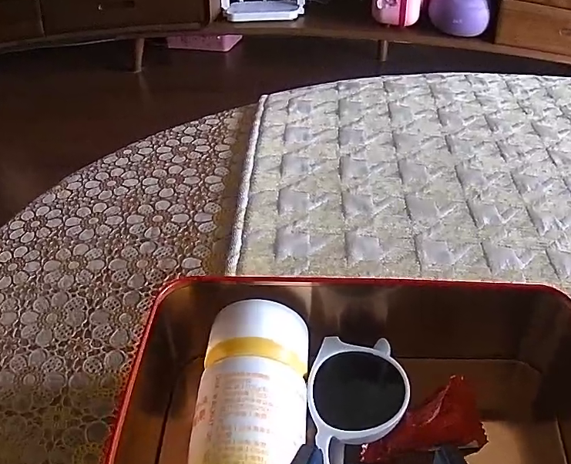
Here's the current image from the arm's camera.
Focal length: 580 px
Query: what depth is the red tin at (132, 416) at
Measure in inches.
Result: 7.9 inches.
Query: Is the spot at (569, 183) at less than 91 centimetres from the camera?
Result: yes
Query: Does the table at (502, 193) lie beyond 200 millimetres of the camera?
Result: yes
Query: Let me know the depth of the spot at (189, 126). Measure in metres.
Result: Maybe 0.492 metres.
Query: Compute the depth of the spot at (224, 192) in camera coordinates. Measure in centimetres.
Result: About 41.0 centimetres.
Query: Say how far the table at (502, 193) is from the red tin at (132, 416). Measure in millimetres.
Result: Just about 300 millimetres.
